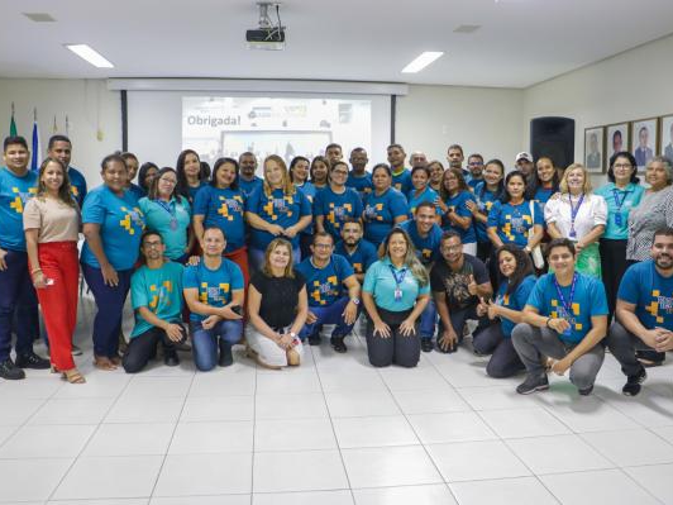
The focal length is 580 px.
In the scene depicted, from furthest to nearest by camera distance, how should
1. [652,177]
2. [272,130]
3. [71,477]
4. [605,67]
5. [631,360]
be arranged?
[272,130], [605,67], [652,177], [631,360], [71,477]

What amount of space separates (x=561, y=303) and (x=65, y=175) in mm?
3136

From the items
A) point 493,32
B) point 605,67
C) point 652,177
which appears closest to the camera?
point 652,177

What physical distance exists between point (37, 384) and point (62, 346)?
0.95 feet

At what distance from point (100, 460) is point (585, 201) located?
3.71 meters

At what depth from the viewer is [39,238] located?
360cm

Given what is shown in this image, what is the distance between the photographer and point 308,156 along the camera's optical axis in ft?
28.2

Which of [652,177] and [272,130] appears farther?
[272,130]

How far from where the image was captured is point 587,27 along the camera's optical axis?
5.33 m

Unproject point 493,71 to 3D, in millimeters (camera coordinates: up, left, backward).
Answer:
(2338, -2036, -7504)

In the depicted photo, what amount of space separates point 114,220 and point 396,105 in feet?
18.7

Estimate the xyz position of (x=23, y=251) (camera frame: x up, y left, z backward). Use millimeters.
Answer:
(8, 1981, -3729)

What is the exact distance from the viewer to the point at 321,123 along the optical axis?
8.51 m

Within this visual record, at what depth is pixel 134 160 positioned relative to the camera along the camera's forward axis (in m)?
5.21

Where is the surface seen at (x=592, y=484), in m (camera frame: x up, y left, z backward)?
(-0.98, -1.08, -2.45)

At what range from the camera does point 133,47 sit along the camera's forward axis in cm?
620

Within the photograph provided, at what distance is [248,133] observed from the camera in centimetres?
840

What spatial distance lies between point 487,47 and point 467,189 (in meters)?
1.99

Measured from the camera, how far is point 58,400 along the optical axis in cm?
345

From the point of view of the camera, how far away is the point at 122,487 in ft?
7.97

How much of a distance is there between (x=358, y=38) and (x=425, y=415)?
4.01 meters
